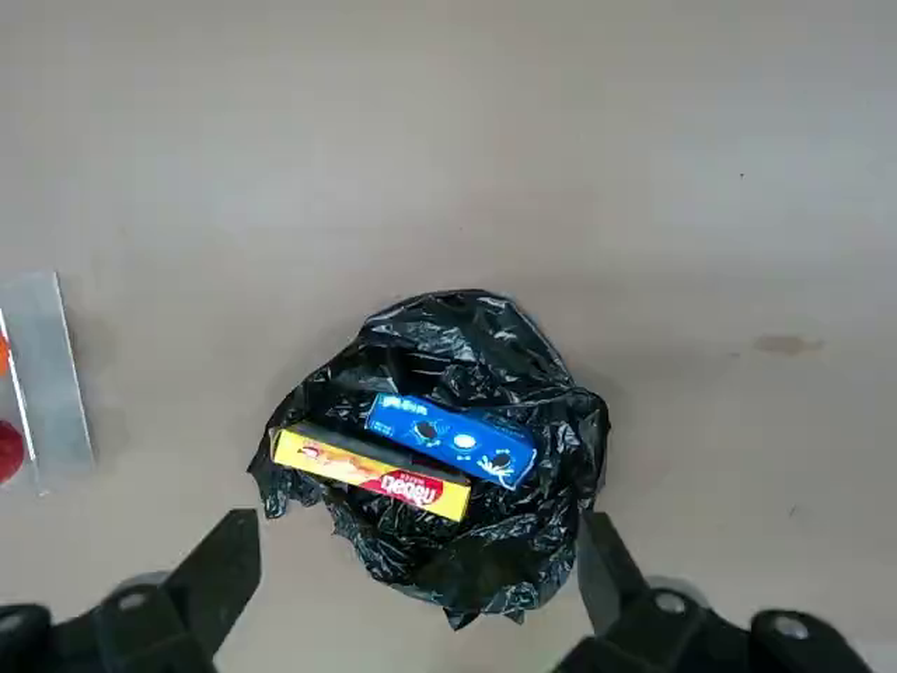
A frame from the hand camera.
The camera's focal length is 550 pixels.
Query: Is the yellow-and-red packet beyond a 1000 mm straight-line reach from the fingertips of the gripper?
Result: No
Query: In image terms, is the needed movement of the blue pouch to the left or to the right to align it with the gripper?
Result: left
